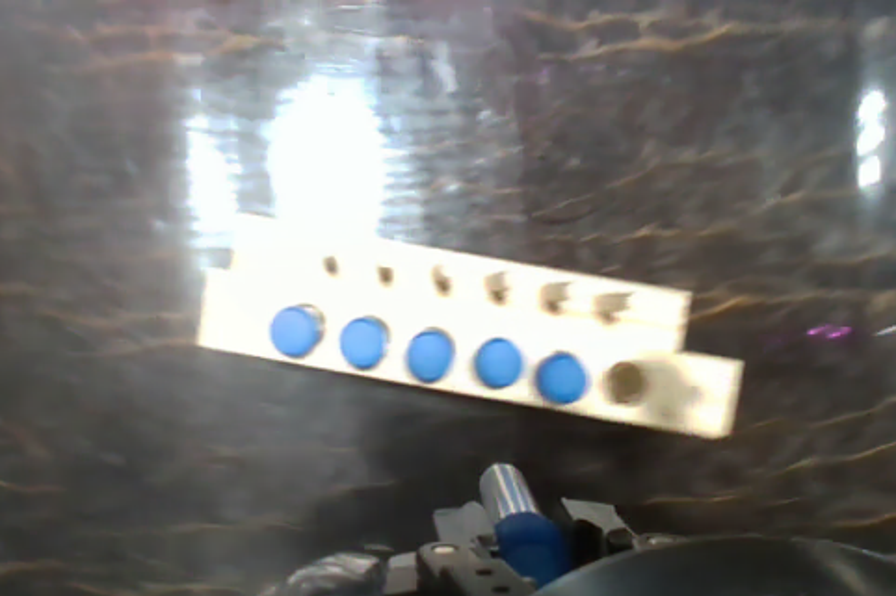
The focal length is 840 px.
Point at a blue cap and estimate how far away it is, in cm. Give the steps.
Location: (560, 379)
Edges: (549, 357), (572, 402)
Size in the image = sqrt((572 - 549)^2 + (402 - 357)^2) = 51 px
Real size: about 2.1 cm
Depth = focal length * real size / size in the image = 840 * 2.1 / 51 = 34.6 cm
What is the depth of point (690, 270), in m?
0.456
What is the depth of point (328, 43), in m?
0.442
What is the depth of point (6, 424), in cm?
45.0
